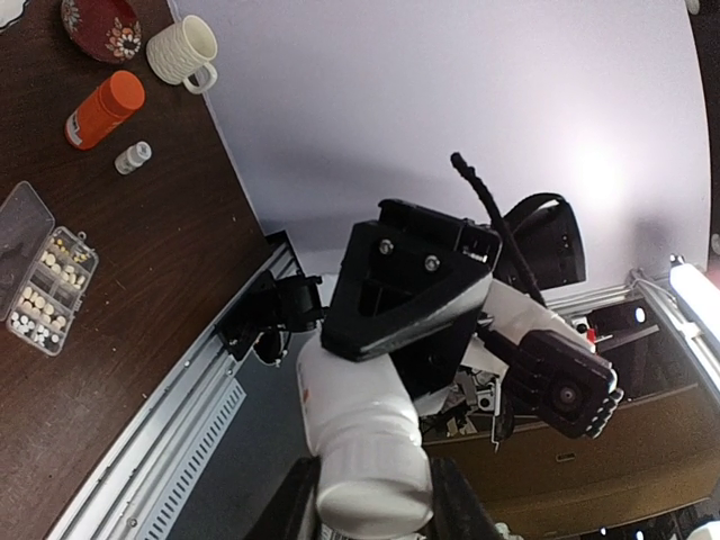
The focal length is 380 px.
(1) To back off from the pill box near (41, 255), should the gripper slide right or left?
[a] left
[b] right
Solution: [b]
(2) Seen from the camera, does the small white labelled bottle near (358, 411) have to move closer or farther to get over to the pill box near (41, 255)?
[a] closer
[b] farther
Solution: [b]
(3) If the robot picked up the pill box near (41, 255), which way would it have to carry it in the image to reach the small white labelled bottle, down or up?
[a] down
[b] up
Solution: [a]
(4) Does sliding the pill box near (41, 255) across to the white cap near (376, 483) bring it closer to the camera or take it farther from the camera?
[a] closer
[b] farther
Solution: [a]
(5) The pill box near (41, 255) is the target. Which way does the small white labelled bottle have to move in the image to reach it, right or left?
[a] left
[b] right
Solution: [a]
(6) To end up at the pill box near (41, 255), should the white cap near (376, 483) be nudged left or right?
[a] right
[b] left
Solution: [b]
(7) Compared to the white cap near (376, 483), is the pill box near (41, 255) down or up on screen?
[a] down
[b] up
Solution: [b]
